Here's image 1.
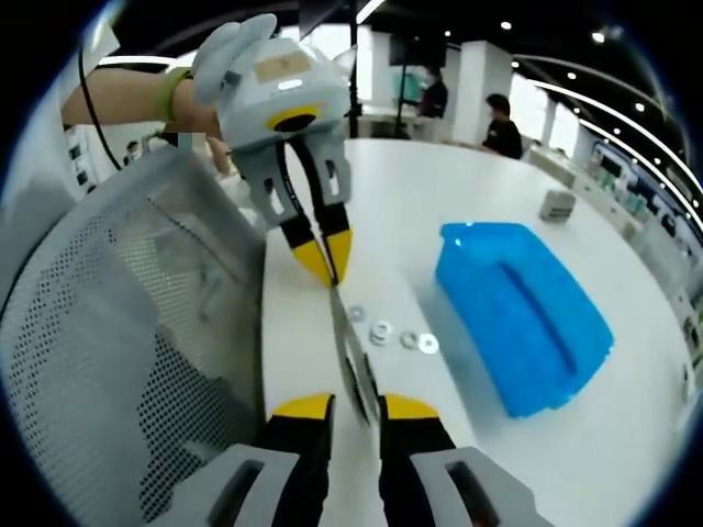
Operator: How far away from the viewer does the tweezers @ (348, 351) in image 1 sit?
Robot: 6.4 in
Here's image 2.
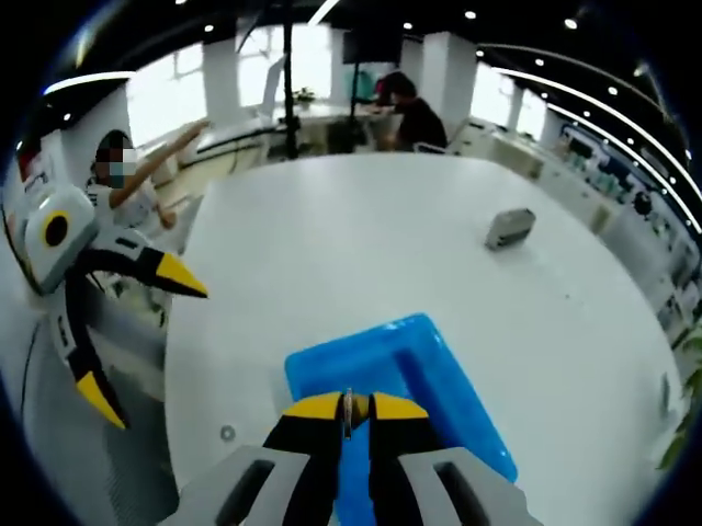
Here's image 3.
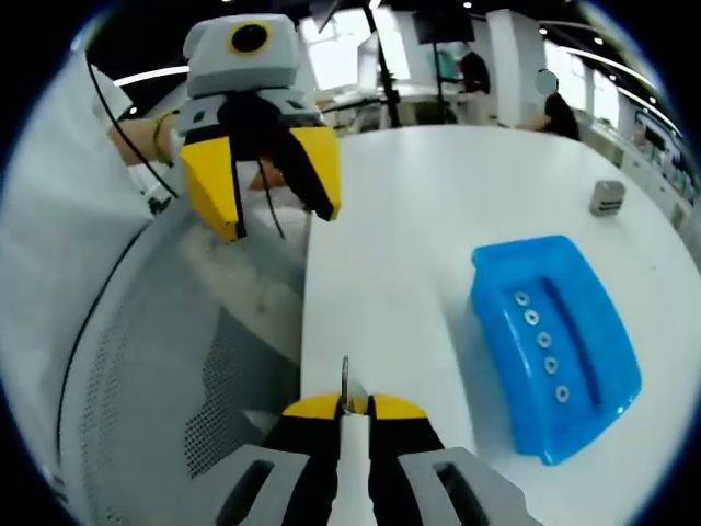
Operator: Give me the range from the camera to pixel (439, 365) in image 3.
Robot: 6.6 in
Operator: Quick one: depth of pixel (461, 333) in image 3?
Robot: 7.1 in
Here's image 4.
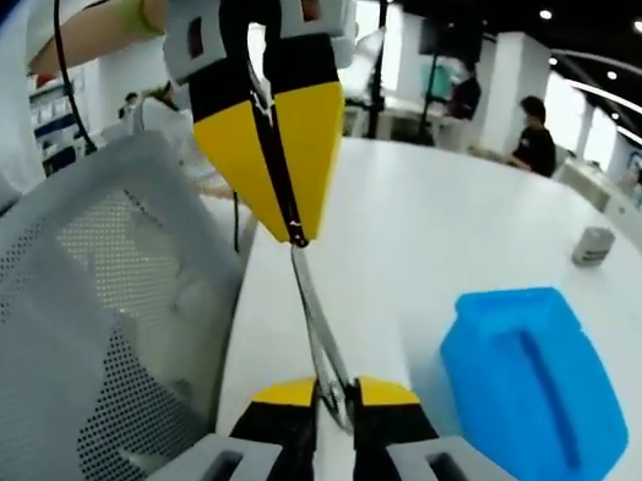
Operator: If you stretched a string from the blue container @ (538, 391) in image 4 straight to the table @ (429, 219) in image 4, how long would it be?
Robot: 10.3 in
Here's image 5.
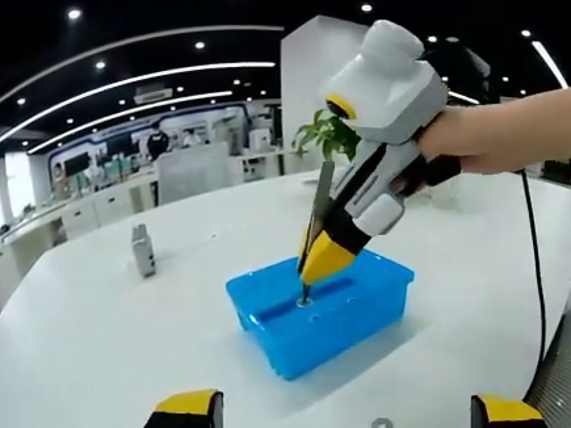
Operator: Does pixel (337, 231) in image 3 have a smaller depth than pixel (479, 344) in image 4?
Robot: No
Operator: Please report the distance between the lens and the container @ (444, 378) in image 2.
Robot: 6.6 in
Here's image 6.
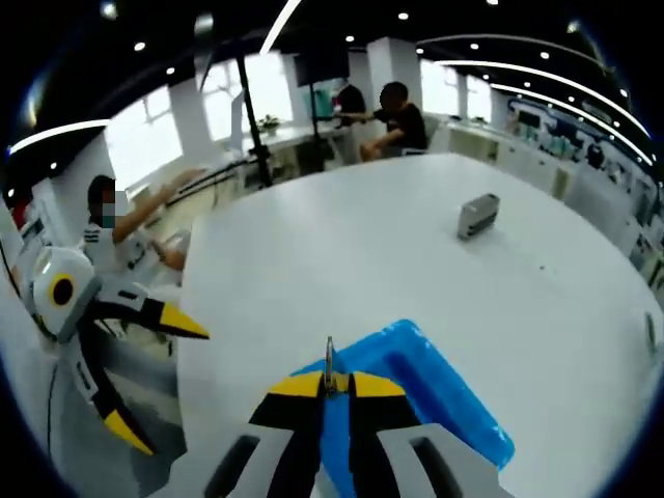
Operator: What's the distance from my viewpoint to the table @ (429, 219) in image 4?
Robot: 13.4 in
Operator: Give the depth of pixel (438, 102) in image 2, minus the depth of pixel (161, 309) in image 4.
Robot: 88.5 in
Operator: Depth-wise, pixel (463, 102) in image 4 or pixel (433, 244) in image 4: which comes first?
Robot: Pixel (433, 244) in image 4
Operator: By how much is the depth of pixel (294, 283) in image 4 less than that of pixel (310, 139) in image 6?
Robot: 60.1 in
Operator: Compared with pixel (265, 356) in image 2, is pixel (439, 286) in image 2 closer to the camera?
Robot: No
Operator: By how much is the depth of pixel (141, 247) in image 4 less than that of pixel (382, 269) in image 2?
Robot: 5.9 in
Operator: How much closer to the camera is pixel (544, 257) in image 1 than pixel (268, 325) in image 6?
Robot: 3.5 in
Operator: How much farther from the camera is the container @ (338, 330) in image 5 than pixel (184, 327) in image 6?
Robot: 2.8 in
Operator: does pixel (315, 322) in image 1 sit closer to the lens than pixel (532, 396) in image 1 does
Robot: No
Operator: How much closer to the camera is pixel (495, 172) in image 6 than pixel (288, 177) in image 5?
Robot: 21.6 in
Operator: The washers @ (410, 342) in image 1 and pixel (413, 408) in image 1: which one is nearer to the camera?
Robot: Pixel (413, 408) in image 1
